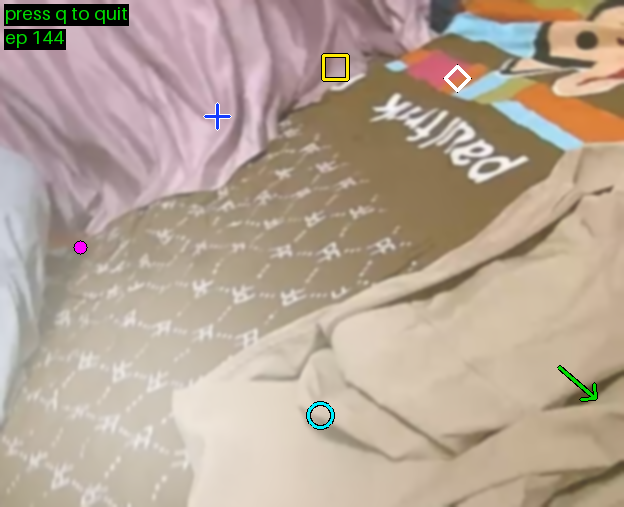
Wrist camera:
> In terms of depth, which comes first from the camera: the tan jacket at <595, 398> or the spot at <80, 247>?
That's the tan jacket at <595, 398>.
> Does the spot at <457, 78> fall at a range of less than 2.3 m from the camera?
yes
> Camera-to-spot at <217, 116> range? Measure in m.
1.150 m.
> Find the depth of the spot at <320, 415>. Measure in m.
Close to 0.416 m.
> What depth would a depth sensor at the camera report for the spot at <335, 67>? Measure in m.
Its depth is about 1.407 m.
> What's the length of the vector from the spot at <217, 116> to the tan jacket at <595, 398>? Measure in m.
About 0.945 m apart.
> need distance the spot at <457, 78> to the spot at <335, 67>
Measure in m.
approx 0.460 m
